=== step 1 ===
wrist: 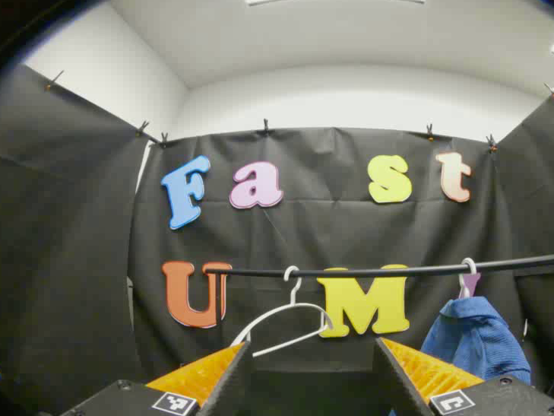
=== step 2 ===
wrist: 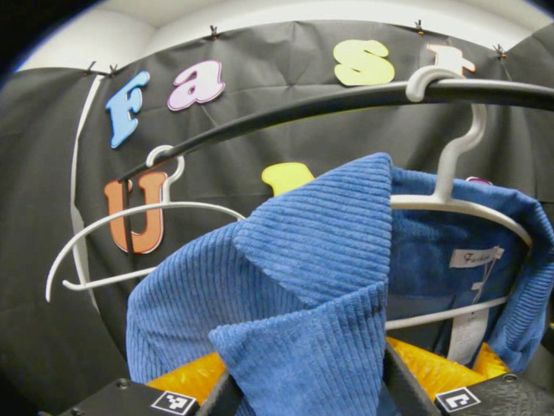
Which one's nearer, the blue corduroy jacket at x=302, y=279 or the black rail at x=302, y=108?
Pretty sure it's the blue corduroy jacket.
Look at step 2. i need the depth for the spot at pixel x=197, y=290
That's 0.117 m.
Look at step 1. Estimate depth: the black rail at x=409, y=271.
Its depth is about 0.330 m.
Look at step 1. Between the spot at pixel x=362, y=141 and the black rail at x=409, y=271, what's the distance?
It's about 0.782 m.
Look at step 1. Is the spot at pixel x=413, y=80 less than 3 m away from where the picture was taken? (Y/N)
Y
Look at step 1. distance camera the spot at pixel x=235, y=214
It's roughly 0.915 m from the lens.
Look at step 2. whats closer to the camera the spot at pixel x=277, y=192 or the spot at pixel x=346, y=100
I'd say the spot at pixel x=346, y=100.
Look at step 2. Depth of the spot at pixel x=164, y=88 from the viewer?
0.691 m, roughly.
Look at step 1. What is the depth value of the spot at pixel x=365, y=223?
0.844 m from the camera.
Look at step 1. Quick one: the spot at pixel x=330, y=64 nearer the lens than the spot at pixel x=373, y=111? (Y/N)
N
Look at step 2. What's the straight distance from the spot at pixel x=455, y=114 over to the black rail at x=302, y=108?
Close to 0.656 m.
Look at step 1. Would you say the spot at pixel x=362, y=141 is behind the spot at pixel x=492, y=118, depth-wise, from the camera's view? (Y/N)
N
